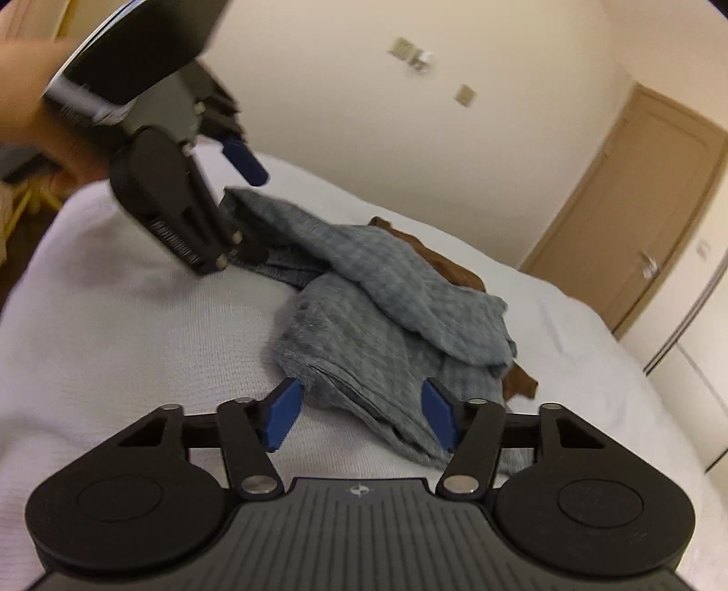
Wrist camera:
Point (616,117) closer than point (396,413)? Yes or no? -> no
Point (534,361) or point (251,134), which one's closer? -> point (534,361)
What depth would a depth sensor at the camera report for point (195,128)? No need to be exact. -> 152 mm
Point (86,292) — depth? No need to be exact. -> 144 mm
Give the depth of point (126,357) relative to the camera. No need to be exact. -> 133 mm
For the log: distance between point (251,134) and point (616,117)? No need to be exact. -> 2535 mm
